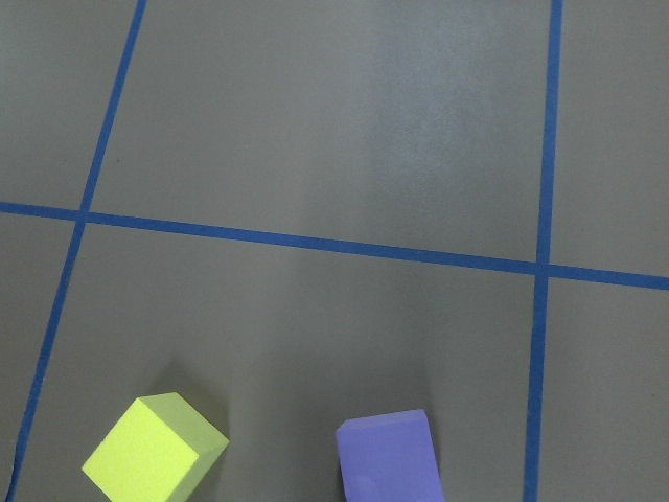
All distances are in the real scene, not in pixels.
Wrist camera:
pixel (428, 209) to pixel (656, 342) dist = 19cm
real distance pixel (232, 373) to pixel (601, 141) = 35cm
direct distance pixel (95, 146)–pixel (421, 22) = 32cm
